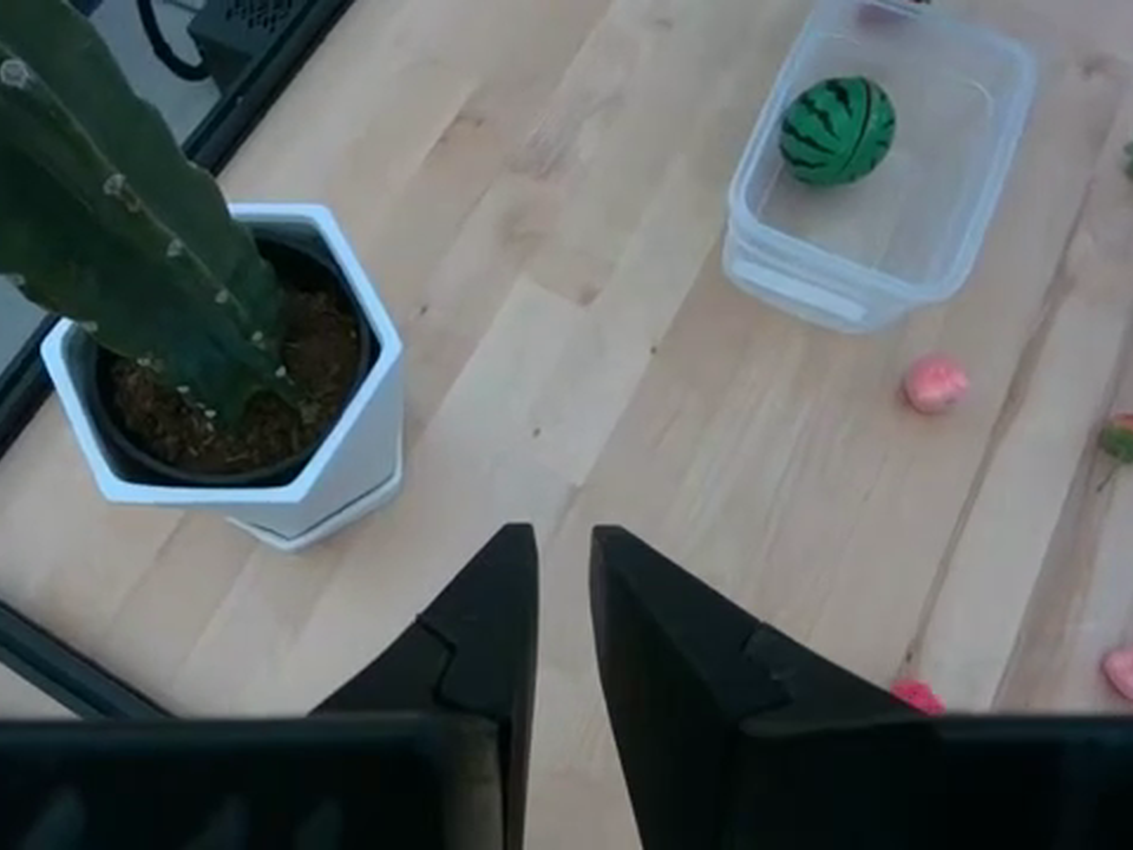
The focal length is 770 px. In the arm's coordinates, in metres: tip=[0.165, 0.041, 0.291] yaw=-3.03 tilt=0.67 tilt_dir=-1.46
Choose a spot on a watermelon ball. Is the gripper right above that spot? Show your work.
Watermelon ball: at (836, 119)
Spot straight below the gripper: (520, 653)
Gap right in the picture ≈ 0.183 m
Gap up in the picture ≈ 0.293 m
Picture right, in the arm's axes = (cos(yaw), sin(yaw)) = (cos(-3.03), sin(-3.03)) = (-0.994, -0.111)
Picture up, in the arm's axes = (-sin(yaw), cos(yaw)) = (0.111, -0.994)
Move = gap right * picture right + gap up * picture up = 0.183 * (-0.994, -0.111) + 0.293 * (0.111, -0.994) = (-0.149, -0.312) m
Target = tip + move = (0.165, 0.041) + (-0.149, -0.312) = (0.016, -0.271) m
Distance to move = sqrt((-0.149)^2 + (-0.312)^2) = 0.346 m
Lined up (within 0.02 m)? 0.346 >= 0.02, so no
